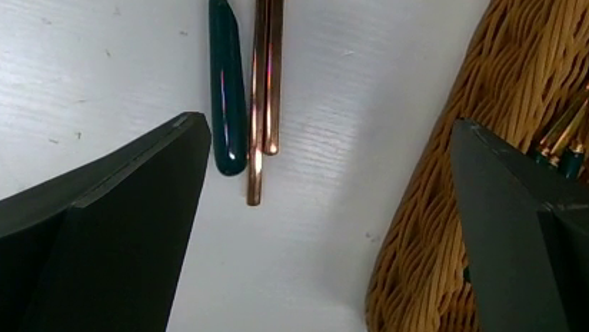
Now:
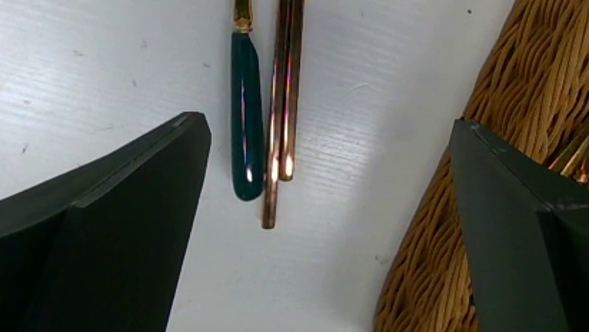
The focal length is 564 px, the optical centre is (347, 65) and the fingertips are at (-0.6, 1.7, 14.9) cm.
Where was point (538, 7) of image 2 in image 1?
out of view
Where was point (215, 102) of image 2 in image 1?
[194, 72]
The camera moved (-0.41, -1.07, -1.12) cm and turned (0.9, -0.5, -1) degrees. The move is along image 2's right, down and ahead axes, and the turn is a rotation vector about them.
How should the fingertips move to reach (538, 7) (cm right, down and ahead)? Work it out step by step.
In image 1: out of view, so can't triangulate
Depth ≈ 26.0 cm
Right of the camera = (x - centre x) × depth / focal length = (538 - 347) × 26.0 / 564 = 8.8 cm
Down from the camera = (y - centre y) × depth / focal length = (7 - 65) × 26.0 / 564 = -2.7 cm
Offset = (right, down, depth) - fingertips = (8.8, -2.7, 26.0) - (-0.6, 1.7, 14.9) = (9.4, -4.4, 11.1) cm
Is that point where the fingertips would close? no
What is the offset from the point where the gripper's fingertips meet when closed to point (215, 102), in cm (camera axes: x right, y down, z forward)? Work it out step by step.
In image 1: (194, 72)
Lens distortion: small
Without the rotation = (194, 72) rotated by (-0.9, 0.5, 1) degrees = (199, 78)
Disparity in y = 78 - 102 = -24 px
Pixels from centre = 78 - 65 = 13 px
Depth = (focal length × move down - pixels from centre × move ahead) / disparity = (564 × (-1.07) - 13 × (-1.12)) / (-24) = (-603.48 - (-14.56)) / (-24) = -588.92 / (-24) = 24.5 cm
Right of the camera = (x - centre x) × depth / focal length = (215 - 347) × 24.5 / 564 = -5.7 cm
Down from the camera = (y - centre y) × depth / focal length = (102 - 65) × 24.5 / 564 = 1.6 cm
Offset = (right, down, depth) - fingertips = (-5.7, 1.6, 24.5) - (-0.6, 1.7, 14.9) = (-5.1, -0.1, 9.6) cm
Is that point where the fingertips would close? no
